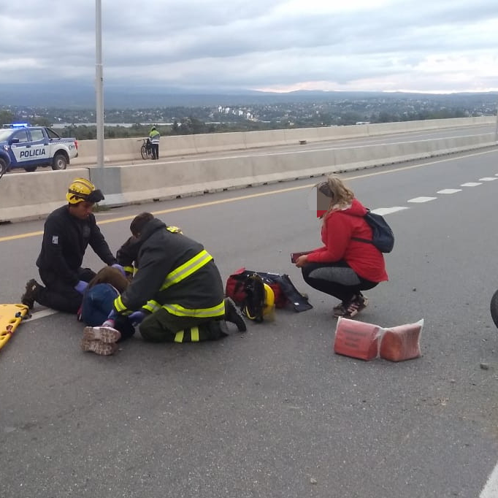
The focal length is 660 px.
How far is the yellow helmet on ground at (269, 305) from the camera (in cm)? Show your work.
Opposite edges: (268, 284), (268, 321)
True size: about 34.4 cm
Size in pixels = 321 - 284 = 37 px
Depth = focal length * true size / size in pixels = 660 * 34.4 / 37 = 613.6 cm
